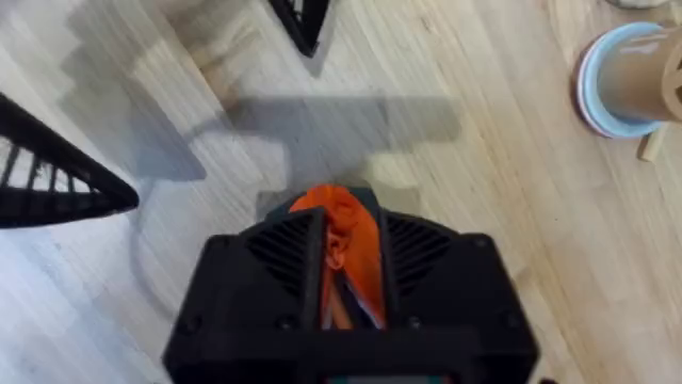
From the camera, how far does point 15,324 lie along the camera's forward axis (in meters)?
0.26

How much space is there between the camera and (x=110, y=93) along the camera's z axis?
24.4 centimetres

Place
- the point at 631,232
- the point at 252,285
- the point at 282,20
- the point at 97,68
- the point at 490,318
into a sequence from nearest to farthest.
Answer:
the point at 490,318 → the point at 252,285 → the point at 282,20 → the point at 97,68 → the point at 631,232

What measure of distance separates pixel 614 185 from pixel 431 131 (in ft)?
0.51

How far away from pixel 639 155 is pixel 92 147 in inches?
15.43

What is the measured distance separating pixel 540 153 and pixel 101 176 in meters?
0.28

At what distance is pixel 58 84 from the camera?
23.9cm

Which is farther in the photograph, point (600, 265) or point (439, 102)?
point (600, 265)

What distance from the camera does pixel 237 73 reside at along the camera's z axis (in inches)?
9.96

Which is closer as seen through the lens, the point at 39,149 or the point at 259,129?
the point at 39,149

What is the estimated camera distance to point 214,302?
132 mm

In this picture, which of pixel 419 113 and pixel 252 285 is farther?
pixel 419 113

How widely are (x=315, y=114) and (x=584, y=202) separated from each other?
218 mm

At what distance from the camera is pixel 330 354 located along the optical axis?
4.10 inches

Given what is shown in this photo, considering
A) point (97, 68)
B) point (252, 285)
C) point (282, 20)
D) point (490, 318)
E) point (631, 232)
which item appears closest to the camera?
point (490, 318)

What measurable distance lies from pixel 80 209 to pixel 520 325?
15.5 cm

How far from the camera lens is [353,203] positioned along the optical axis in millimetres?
235

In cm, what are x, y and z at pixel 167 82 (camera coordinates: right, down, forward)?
(-11.3, -6.6, 24.8)

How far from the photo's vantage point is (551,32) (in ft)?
0.91

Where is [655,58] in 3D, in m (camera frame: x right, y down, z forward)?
(0.183, -0.076, 0.230)

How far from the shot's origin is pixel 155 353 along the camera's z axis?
27.4 cm

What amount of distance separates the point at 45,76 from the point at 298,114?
6.10 inches

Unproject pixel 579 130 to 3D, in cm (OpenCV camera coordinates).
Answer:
(17.5, -4.2, 29.3)
